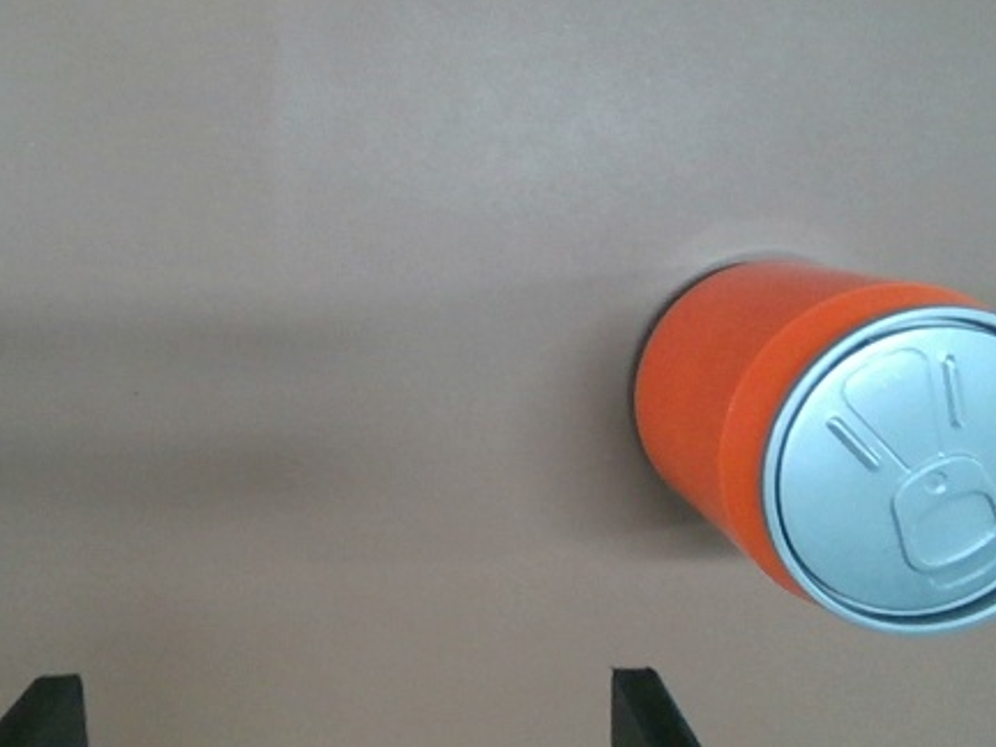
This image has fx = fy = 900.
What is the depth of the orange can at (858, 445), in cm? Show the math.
True size ≈ 16.5 cm
Endpoints: (788, 587), (938, 285)
Size in the image = √((938 - 788)² + (587 - 285)²) = 337 px
Distance = focal length · true size / size in the image = 900 · 16.5 / 337 = 44.1 cm
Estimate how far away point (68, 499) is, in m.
0.630
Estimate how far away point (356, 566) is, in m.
0.643
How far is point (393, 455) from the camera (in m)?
0.629
